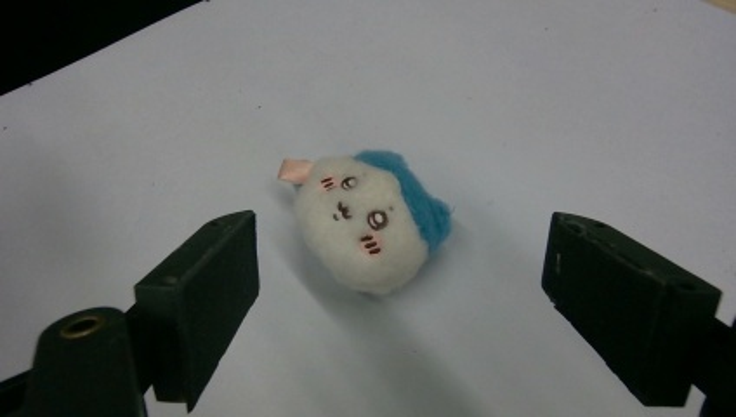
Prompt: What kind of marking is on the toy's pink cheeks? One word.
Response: lines

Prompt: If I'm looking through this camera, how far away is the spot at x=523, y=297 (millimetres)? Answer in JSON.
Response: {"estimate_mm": 158}

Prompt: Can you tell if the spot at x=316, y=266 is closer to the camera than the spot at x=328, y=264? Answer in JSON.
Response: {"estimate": false}

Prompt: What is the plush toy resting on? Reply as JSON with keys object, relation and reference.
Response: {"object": "plush toy", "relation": "on", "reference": "white surface"}

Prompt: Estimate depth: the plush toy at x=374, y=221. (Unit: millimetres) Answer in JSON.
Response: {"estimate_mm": 141}

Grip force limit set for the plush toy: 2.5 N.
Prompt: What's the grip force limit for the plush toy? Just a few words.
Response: 2.5 N

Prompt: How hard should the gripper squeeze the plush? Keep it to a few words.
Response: Gently, it's soft

